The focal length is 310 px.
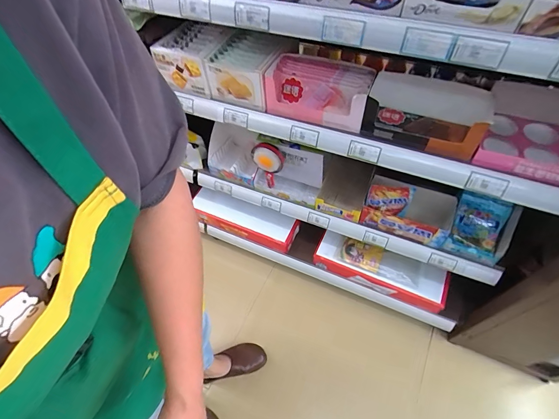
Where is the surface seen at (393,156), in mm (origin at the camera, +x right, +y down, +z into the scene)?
(225, -105, 619)

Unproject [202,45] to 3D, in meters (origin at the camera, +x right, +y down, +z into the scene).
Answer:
(-0.172, -0.366, 0.700)

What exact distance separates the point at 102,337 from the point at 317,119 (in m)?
0.524

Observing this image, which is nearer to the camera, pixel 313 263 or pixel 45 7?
pixel 45 7

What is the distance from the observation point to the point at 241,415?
0.987 meters

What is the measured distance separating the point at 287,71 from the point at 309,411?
3.273 ft

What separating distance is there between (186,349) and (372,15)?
0.489 metres

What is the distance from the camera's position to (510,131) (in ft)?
1.912

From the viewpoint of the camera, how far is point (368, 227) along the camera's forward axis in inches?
33.02

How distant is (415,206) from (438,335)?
1.569ft

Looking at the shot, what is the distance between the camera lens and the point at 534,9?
1.213ft

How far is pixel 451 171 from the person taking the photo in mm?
581

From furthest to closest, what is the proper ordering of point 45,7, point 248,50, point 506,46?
point 248,50
point 506,46
point 45,7

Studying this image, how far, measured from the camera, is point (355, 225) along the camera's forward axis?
2.789 ft

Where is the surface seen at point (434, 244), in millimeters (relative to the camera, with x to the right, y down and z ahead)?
(386, 87, 783)

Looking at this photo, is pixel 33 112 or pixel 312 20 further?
pixel 312 20

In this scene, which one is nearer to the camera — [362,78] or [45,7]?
[45,7]

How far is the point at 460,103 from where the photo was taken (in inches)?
23.57

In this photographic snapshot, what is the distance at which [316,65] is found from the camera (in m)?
0.640

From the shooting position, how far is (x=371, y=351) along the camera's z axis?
1070 mm

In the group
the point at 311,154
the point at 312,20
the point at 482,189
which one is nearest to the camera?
the point at 312,20

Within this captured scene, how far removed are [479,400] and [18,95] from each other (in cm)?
125.5

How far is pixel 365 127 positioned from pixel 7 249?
1.909 ft
